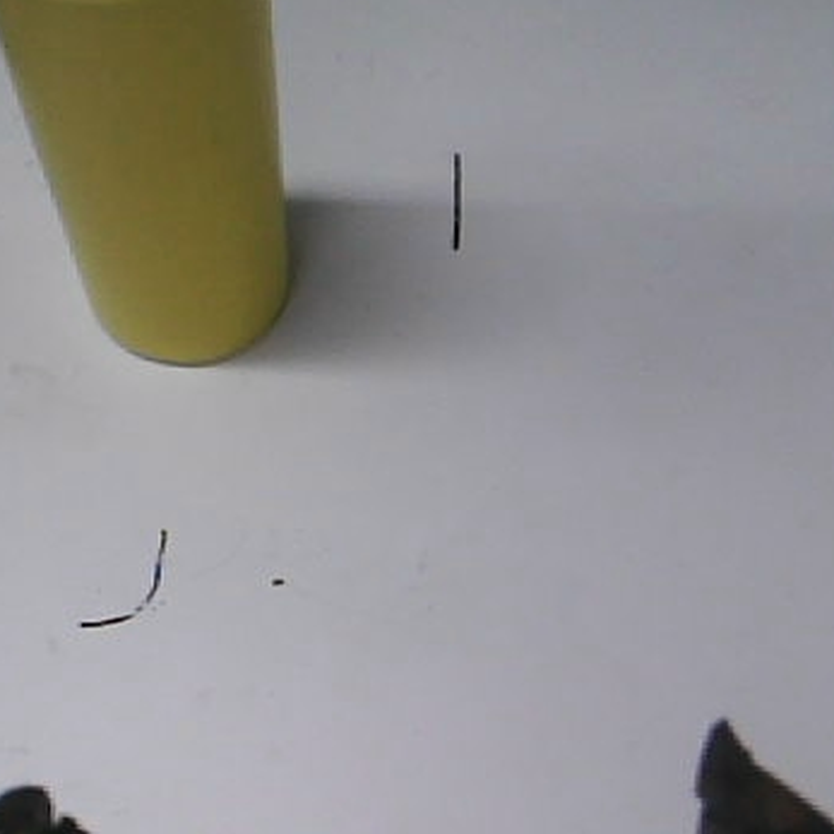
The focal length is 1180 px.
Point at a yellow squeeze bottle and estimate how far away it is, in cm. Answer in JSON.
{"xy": [143, 85], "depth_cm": 26.0}
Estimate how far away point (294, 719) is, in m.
0.324
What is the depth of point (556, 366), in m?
0.370
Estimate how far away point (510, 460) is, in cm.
35.7
